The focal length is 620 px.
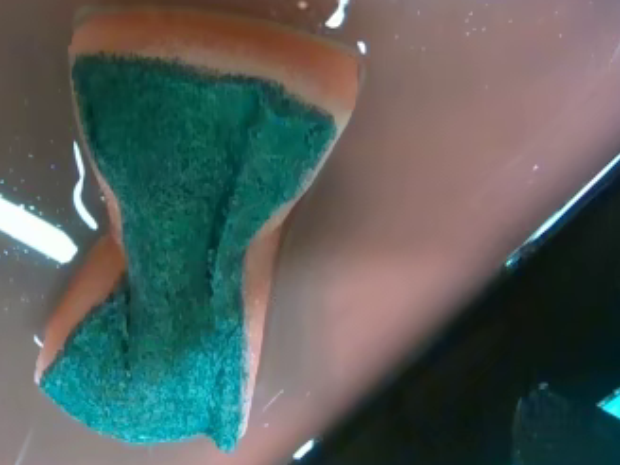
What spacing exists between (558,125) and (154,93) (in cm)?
8.9

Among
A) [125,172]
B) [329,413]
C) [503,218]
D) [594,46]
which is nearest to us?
[125,172]

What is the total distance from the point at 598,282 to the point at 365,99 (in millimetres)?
64

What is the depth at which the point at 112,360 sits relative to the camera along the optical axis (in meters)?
0.131

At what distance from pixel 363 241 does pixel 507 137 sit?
39 millimetres

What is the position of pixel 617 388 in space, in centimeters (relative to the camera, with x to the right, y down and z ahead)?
(5.9, 3.0, 13.2)

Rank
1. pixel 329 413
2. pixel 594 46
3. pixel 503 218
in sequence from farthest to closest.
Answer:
pixel 329 413
pixel 503 218
pixel 594 46

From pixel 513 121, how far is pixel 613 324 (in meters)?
0.046

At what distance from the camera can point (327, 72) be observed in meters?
0.108

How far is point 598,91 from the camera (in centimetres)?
13.6

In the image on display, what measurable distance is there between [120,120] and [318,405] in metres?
0.109

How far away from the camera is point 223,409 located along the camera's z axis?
0.468 feet

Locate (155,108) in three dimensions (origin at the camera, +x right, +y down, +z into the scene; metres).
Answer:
(-0.026, -0.021, 0.099)

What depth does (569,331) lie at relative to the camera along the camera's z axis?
5.63 inches

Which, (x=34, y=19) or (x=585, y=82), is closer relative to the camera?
(x=34, y=19)

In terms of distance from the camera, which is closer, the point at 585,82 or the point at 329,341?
the point at 585,82

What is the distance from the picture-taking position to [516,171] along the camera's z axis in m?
0.145

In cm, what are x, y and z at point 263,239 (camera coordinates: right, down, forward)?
(-0.9, 0.1, 12.1)

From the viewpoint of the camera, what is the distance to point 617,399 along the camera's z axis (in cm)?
13.3

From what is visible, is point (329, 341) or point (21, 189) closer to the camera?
point (21, 189)

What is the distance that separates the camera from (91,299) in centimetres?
13.2

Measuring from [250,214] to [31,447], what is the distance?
0.118m

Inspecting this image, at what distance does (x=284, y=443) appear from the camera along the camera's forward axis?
185 mm
